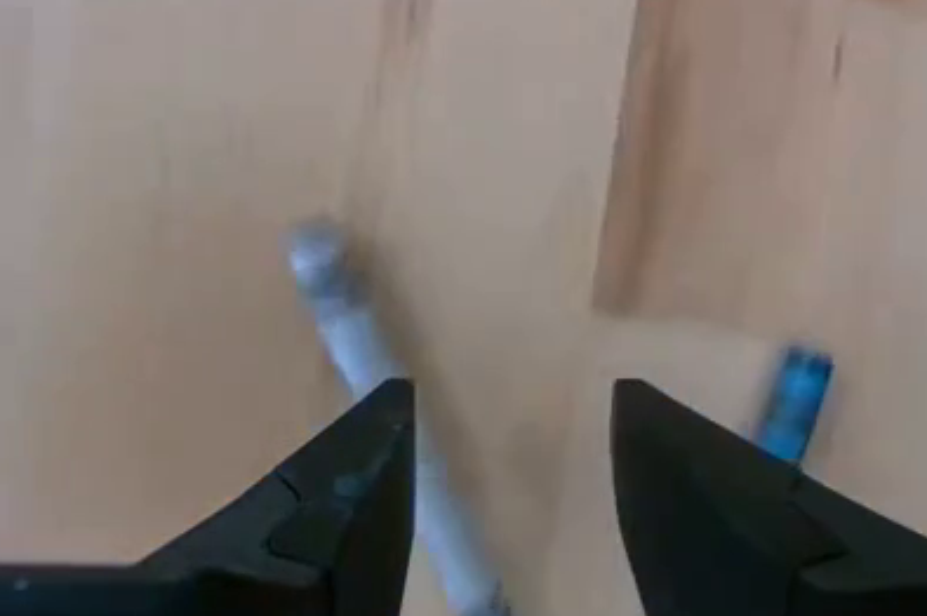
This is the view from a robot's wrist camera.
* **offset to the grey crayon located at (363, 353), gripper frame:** Left 0.024 m / up 0.003 m / forward 0.015 m
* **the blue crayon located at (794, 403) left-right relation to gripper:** Right
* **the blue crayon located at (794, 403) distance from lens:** 0.140 m
